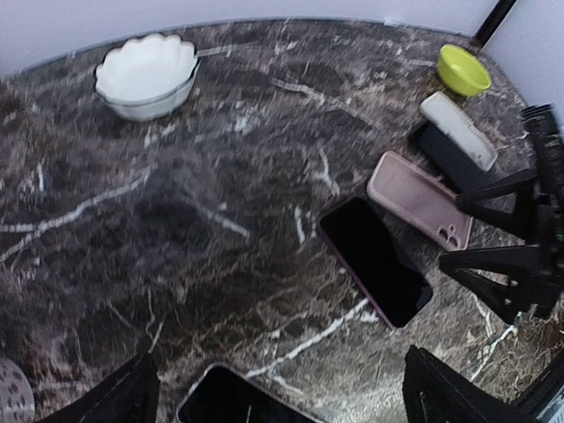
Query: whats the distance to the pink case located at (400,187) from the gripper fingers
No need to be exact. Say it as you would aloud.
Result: thirty-one centimetres
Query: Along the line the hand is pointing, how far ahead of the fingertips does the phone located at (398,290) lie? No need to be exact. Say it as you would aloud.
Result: seventeen centimetres
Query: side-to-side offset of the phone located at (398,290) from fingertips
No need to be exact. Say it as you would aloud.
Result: right: thirteen centimetres
